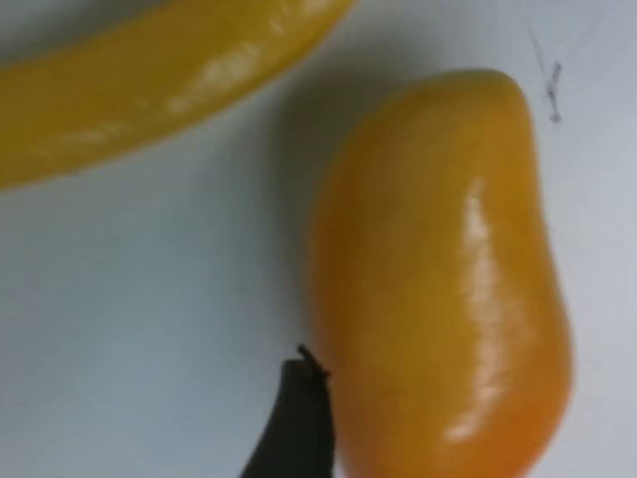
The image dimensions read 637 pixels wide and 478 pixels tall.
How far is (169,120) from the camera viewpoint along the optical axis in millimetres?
186

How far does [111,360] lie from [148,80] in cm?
9.5

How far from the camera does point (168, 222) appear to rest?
0.223 m

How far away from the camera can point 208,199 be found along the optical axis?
0.222 metres

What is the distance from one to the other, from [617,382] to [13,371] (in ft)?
0.614

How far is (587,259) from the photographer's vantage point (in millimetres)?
238

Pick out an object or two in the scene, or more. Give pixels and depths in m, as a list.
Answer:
- yellow banana (106,95): 0.180 m
- orange mango (444,290): 0.169 m

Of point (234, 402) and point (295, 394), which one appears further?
point (234, 402)

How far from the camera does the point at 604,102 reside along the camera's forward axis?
0.747 ft

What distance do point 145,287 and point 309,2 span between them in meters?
0.098

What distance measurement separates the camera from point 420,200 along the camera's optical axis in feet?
0.552

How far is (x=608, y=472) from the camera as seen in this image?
0.846ft

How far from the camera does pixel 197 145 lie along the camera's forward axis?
217 mm

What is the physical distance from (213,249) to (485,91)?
0.093 m

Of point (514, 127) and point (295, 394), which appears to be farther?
point (514, 127)

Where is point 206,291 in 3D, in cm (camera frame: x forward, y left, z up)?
(22.9, 3.4, -1.6)

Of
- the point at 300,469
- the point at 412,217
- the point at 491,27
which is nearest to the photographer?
the point at 300,469

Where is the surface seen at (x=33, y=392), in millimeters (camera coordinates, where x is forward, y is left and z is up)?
(233, 89, -48)
